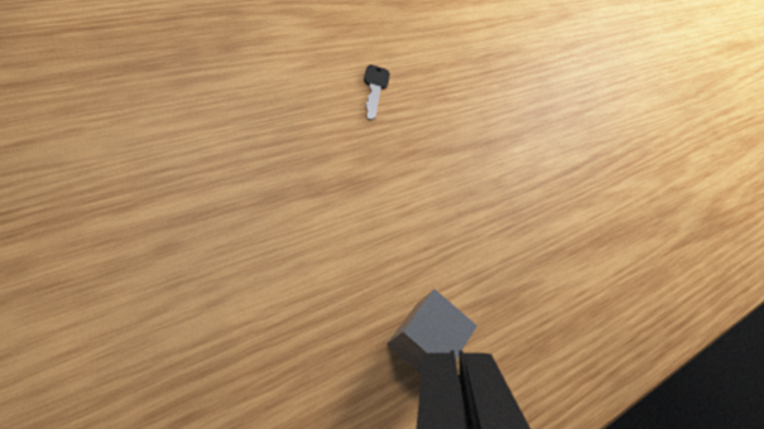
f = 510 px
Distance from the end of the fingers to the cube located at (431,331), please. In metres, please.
0.183 m.
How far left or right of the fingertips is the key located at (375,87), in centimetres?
Left by 3.3 cm.
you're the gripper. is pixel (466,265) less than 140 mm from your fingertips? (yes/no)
No.
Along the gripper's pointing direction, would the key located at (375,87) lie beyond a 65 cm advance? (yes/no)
No.
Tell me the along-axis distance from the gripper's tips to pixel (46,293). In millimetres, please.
146 mm.
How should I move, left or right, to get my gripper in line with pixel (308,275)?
Left.
